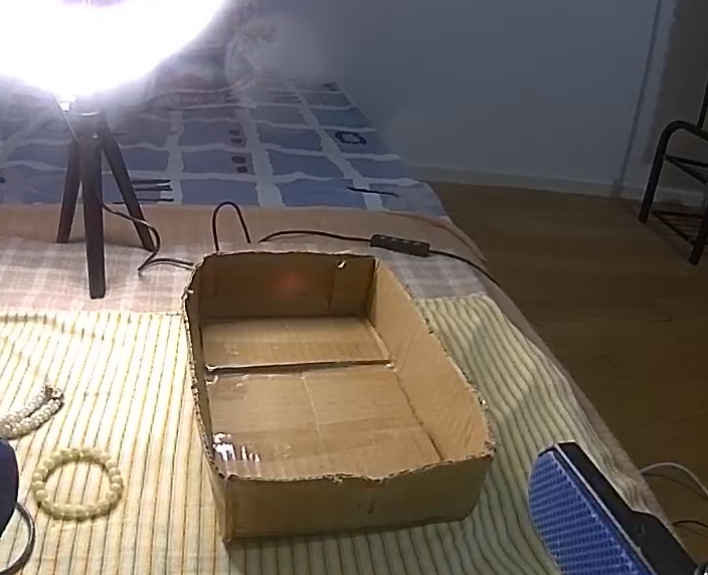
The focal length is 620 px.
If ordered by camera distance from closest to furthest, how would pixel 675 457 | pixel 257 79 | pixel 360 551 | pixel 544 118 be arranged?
pixel 360 551, pixel 675 457, pixel 257 79, pixel 544 118

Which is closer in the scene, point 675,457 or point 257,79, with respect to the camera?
point 675,457

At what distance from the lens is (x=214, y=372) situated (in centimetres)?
47.2

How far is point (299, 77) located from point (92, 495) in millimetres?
1616

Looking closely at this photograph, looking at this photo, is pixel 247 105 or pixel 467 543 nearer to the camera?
pixel 467 543

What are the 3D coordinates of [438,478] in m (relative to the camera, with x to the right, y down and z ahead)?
(0.050, 0.109, 0.341)

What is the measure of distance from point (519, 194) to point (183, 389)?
1.82 meters

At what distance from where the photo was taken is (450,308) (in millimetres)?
612

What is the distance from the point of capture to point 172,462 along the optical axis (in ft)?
1.28

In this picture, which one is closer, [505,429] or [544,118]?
[505,429]

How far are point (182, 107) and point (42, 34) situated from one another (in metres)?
0.82

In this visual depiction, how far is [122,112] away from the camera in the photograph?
3.955ft

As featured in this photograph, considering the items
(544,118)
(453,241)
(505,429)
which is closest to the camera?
(505,429)

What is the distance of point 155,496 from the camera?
14.21 inches

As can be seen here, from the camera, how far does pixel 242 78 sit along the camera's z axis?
1.29 meters

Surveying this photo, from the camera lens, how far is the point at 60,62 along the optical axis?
1.628 feet

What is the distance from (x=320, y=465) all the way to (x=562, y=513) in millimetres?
316

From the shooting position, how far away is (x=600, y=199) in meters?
2.16

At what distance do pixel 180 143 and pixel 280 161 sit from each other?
7.80 inches

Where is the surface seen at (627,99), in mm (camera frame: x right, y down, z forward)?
(1017, -666, 2039)

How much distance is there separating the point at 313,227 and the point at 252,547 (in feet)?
1.57

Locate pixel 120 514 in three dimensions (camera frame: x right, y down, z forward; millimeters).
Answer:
(-139, 141, 343)

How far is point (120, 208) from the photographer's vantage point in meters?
0.74
